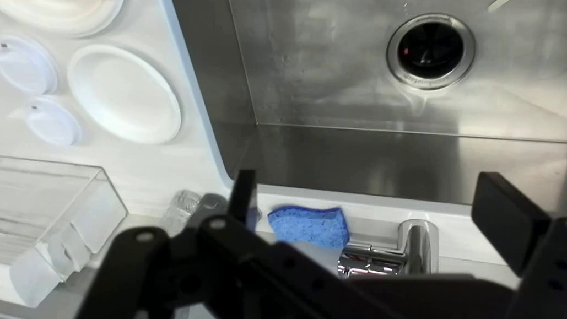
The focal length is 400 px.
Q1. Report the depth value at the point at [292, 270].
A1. Approximately 8.9cm.

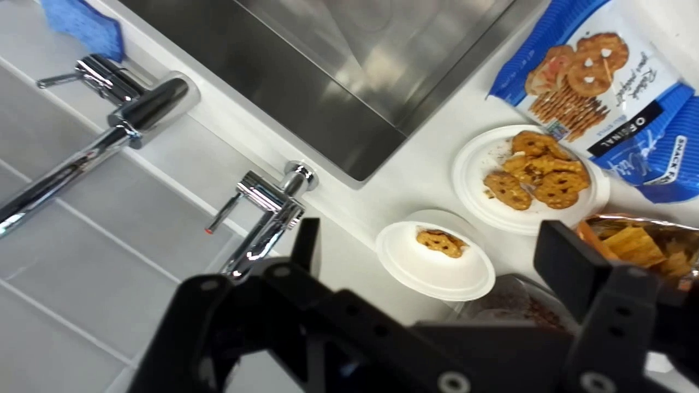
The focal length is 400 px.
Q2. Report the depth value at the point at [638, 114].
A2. Approximately 27.4cm.

